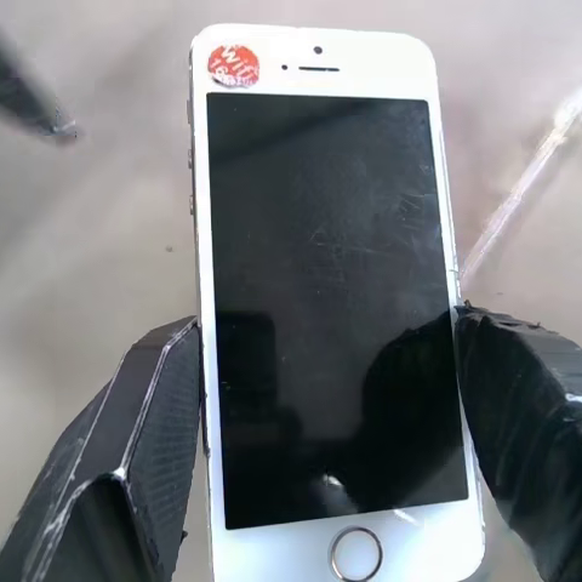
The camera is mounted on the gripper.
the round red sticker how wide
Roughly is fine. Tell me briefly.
About 0.01 m across.
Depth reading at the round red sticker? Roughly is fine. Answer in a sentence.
Its depth is about 0.11 m.
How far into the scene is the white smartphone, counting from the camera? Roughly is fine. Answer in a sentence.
Its depth is about 0.09 m.
